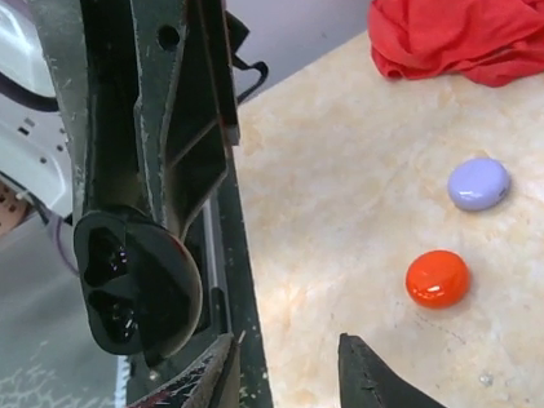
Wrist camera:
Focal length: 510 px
For the orange disc at (438, 273), the width is 2 in.
